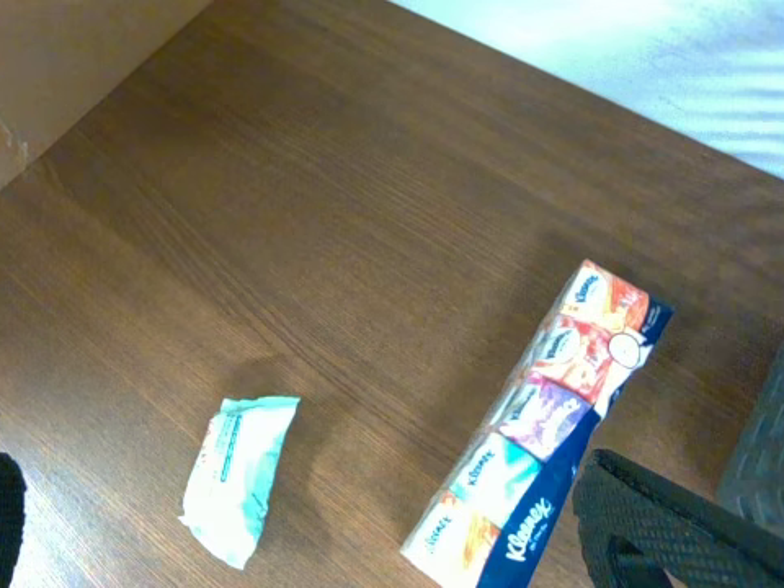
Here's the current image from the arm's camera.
Q: A robot computes the horizontal offset from the long Kleenex tissue pack at (476,541) to the small white-and-teal wipes pack at (237,463) in image pixels, with x increasing rightward. Is that offset positive or negative?
A: negative
Q: Is the pixel column number of the small white-and-teal wipes pack at (237,463) lower than that of the image's centre column?
A: yes
